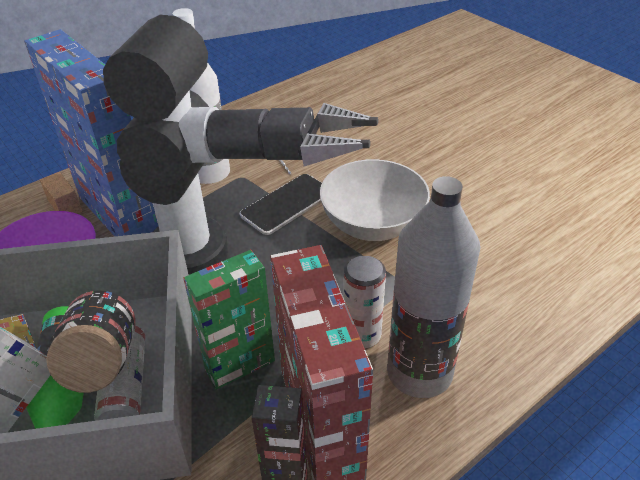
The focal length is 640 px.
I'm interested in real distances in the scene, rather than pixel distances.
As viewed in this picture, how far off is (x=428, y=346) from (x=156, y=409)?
352 mm

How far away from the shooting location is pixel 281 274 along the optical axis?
681mm

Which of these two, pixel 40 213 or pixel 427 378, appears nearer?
pixel 427 378

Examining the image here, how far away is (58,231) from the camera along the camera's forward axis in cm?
105.9

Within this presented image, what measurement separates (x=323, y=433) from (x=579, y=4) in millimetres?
3611

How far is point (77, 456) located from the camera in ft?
2.26

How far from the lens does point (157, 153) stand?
80.9cm

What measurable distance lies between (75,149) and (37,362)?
1.261 ft

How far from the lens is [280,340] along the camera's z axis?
78.2 centimetres

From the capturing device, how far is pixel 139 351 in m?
0.83

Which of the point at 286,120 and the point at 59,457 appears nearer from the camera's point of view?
the point at 59,457

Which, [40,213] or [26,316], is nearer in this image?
[26,316]

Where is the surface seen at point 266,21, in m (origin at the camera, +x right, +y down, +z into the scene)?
(-0.283, -1.156, 3.390)

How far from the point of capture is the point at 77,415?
2.652 ft

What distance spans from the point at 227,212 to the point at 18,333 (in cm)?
38.2

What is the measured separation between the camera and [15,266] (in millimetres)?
873

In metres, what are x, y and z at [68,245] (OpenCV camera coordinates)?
(-0.340, 0.007, 0.867)
